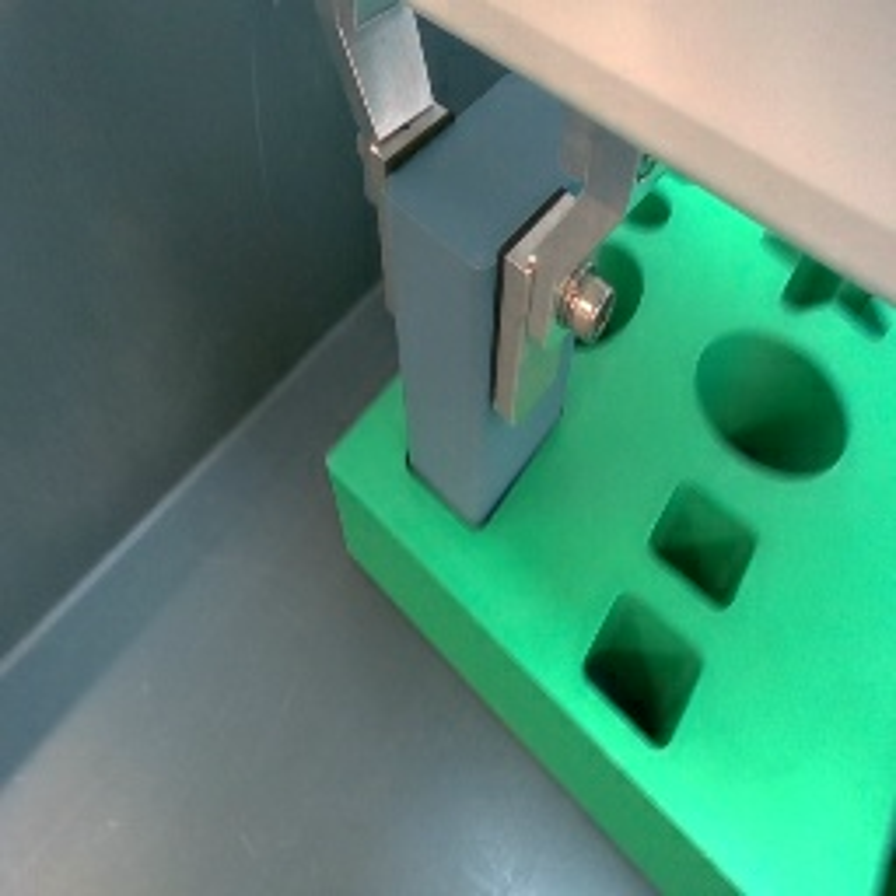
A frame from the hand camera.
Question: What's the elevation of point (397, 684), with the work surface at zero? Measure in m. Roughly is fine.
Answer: 0.00 m

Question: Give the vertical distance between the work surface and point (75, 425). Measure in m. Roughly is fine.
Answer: 0.04 m

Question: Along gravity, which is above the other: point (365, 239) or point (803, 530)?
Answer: Point (803, 530)

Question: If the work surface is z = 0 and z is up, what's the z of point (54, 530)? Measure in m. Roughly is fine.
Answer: 0.02 m

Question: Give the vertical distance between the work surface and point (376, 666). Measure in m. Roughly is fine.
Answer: 0.00 m

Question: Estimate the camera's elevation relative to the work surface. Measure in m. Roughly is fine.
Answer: 0.20 m

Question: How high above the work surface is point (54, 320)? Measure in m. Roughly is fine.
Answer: 0.07 m

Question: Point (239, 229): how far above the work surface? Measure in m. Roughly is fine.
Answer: 0.06 m

